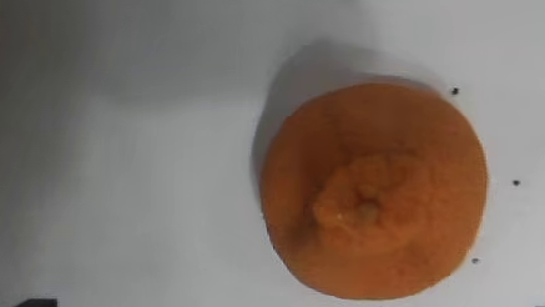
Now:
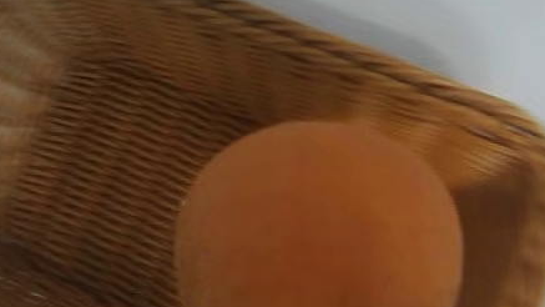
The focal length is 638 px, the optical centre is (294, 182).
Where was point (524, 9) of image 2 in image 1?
out of view
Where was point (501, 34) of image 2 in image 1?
out of view
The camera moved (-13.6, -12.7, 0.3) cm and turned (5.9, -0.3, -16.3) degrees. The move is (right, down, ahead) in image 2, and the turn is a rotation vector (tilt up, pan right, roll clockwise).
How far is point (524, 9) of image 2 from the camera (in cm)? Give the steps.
In image 1: out of view, so can't triangulate
Depth by eye: about 32.4 cm
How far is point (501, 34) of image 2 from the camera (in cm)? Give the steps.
In image 1: out of view, so can't triangulate
Depth by eye: about 32.4 cm
